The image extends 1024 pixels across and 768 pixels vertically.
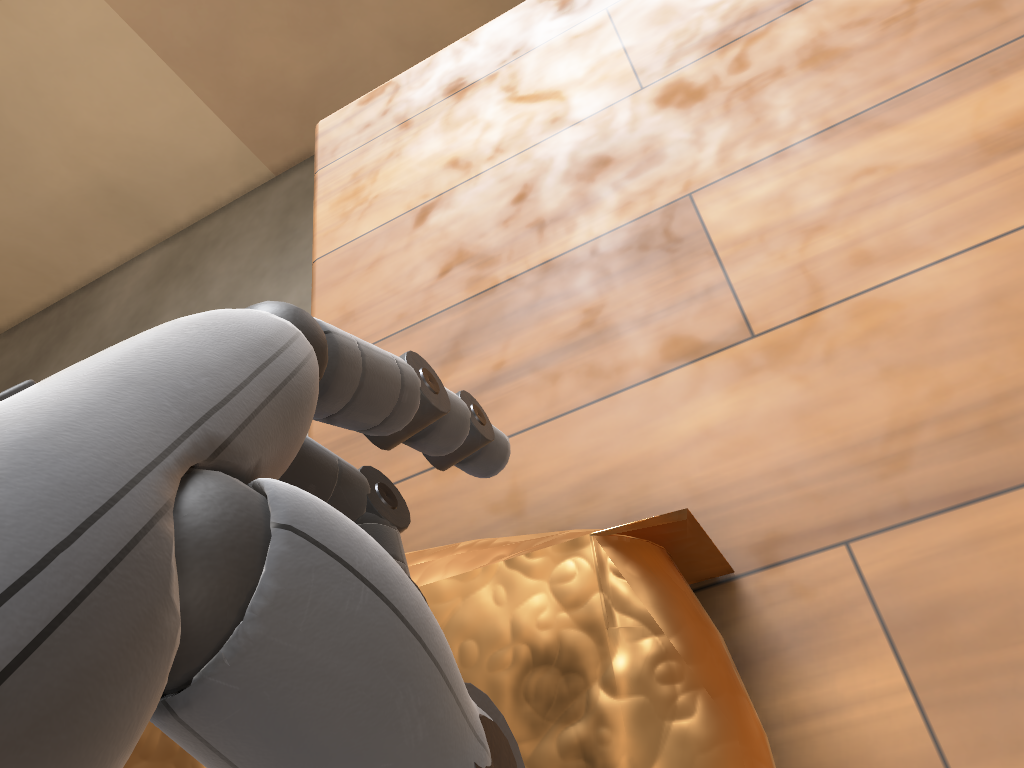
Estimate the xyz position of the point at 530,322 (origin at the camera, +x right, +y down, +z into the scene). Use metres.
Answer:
(0.009, -0.029, 0.364)

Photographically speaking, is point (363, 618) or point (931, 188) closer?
point (363, 618)

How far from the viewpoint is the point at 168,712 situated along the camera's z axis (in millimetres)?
80

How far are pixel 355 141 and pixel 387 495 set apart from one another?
40.6 centimetres

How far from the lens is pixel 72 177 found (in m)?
2.118

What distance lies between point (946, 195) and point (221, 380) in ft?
0.968

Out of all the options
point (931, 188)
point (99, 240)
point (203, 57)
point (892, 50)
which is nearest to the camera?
point (931, 188)

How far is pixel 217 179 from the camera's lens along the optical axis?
218.9 cm

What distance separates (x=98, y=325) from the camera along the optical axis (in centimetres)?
224.6

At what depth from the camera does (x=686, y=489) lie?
0.935 feet

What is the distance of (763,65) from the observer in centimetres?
38.0

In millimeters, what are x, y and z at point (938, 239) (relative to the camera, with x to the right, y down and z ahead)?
(161, -55, 289)

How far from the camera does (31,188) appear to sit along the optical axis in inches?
83.73

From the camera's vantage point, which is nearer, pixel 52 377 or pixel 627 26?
pixel 52 377

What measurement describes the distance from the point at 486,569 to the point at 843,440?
0.133 metres

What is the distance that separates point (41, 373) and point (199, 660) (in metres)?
2.565

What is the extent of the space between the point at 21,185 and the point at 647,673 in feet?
8.022

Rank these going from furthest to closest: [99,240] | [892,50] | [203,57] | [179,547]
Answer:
[99,240], [203,57], [892,50], [179,547]

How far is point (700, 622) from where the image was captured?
8.64 inches

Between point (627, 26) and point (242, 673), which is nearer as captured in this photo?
point (242, 673)

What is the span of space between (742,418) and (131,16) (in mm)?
2015

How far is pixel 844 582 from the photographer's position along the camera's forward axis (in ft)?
0.801

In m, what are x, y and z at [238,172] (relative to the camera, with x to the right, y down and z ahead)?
(-0.779, -0.602, 2.181)
